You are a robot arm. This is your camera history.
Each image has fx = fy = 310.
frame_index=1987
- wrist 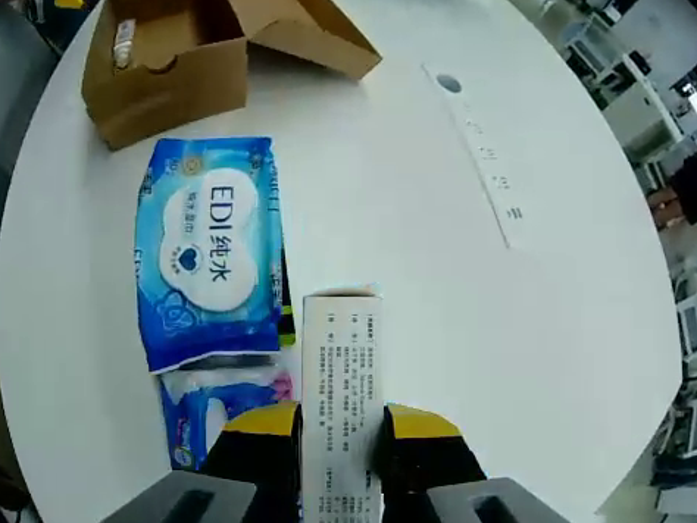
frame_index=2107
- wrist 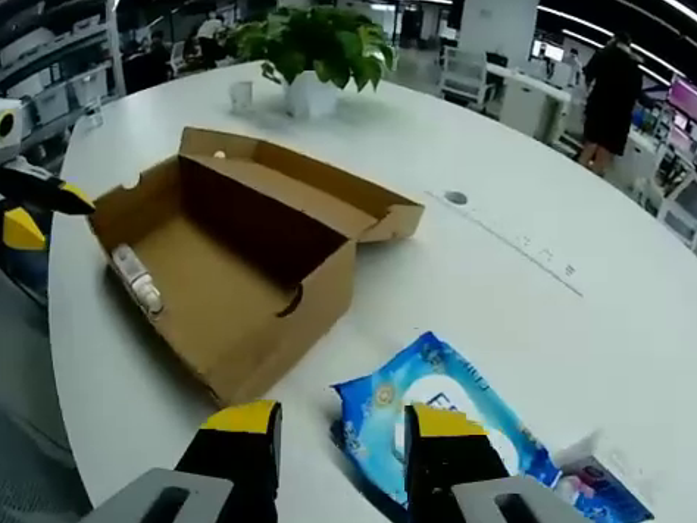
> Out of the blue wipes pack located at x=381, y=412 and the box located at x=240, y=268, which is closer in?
the blue wipes pack
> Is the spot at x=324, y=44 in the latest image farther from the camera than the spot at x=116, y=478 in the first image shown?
yes
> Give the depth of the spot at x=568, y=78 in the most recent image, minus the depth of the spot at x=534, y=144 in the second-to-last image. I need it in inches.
122.0 inches
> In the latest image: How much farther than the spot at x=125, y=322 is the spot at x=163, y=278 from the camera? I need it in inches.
1.8 inches
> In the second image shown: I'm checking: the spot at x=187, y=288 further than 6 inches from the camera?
yes
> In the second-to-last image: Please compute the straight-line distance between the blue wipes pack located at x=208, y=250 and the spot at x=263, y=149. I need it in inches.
3.7 inches
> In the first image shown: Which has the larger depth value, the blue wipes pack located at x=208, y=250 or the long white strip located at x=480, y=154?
the long white strip
